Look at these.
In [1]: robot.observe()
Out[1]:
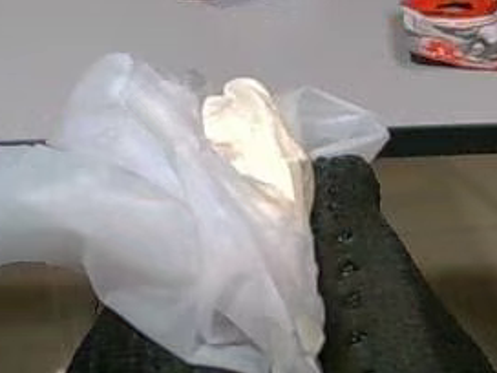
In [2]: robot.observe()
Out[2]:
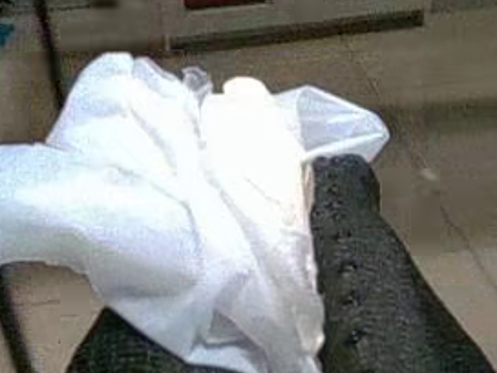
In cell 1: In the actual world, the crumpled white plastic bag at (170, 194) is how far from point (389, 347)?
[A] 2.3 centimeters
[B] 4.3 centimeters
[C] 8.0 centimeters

A

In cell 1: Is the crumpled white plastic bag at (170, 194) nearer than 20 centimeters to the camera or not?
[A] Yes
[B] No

A

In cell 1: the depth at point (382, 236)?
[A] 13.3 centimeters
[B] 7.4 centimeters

B

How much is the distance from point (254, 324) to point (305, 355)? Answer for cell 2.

0.5 centimeters

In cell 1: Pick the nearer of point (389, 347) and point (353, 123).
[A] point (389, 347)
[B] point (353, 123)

A

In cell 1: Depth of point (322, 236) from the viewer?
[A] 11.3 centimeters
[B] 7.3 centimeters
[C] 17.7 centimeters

B

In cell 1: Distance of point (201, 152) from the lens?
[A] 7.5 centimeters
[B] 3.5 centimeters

A

